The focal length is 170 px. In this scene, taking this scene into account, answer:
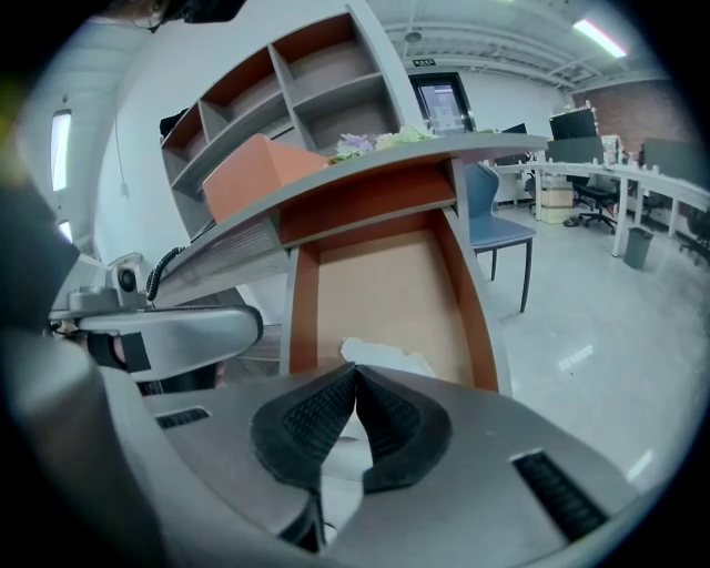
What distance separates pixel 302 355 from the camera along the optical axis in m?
0.17

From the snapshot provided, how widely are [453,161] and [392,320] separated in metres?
0.18

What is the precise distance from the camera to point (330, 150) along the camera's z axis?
45.8 centimetres

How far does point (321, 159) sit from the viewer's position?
0.27 m

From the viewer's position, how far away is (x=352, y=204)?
176 mm

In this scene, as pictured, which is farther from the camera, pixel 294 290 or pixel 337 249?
pixel 337 249

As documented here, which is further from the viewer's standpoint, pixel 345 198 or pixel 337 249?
pixel 337 249

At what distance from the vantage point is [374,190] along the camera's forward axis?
170mm

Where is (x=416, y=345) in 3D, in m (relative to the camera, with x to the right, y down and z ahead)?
(0.067, 0.074, 0.174)

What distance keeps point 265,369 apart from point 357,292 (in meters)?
0.97

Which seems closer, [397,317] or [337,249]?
[397,317]

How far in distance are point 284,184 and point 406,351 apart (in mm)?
234

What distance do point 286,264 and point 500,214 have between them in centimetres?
321.3

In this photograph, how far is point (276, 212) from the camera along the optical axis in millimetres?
189

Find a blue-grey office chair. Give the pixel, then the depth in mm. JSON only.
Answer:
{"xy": [497, 226], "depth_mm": 654}

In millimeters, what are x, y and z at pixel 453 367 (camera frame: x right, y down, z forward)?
(104, 95, 154)

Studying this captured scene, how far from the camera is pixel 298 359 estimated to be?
16.1 cm

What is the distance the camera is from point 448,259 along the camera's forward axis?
0.602ft

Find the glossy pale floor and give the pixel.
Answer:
(599, 333)
